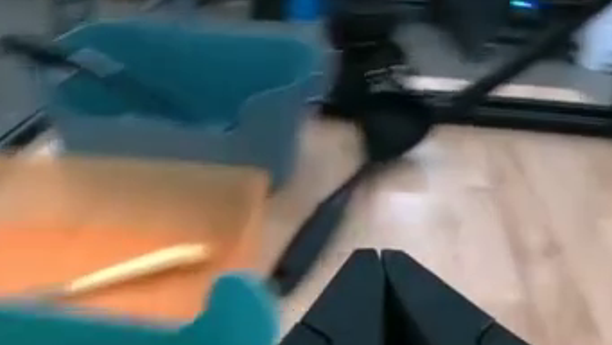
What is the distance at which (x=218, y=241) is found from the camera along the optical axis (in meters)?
0.519

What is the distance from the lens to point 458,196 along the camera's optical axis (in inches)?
23.98

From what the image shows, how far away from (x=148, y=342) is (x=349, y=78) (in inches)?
19.60

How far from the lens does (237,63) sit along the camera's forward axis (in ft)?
2.244

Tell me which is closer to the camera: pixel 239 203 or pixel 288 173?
pixel 239 203

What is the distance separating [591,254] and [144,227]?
41.0cm

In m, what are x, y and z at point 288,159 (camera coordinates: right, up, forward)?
(-0.018, 0.013, 0.594)

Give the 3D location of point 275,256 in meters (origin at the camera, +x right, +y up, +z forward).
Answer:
(-0.026, -0.073, 0.508)

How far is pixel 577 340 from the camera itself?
428mm

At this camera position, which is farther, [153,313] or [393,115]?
[393,115]

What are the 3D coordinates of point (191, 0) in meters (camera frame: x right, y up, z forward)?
(-0.470, 0.704, 2.421)

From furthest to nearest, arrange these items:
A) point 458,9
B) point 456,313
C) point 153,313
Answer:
point 153,313
point 458,9
point 456,313

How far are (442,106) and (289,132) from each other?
0.946 ft

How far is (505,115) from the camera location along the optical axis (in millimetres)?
768

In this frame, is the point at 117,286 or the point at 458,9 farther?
the point at 117,286

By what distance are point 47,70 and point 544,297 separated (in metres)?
0.511

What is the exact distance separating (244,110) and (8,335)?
10.54 inches

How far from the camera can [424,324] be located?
0.242 feet

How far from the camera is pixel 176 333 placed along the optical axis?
318 mm

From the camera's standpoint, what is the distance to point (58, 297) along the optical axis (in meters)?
0.448

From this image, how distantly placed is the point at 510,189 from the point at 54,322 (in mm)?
478

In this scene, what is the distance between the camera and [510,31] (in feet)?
1.310

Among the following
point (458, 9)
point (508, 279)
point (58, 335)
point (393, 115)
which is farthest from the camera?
point (393, 115)
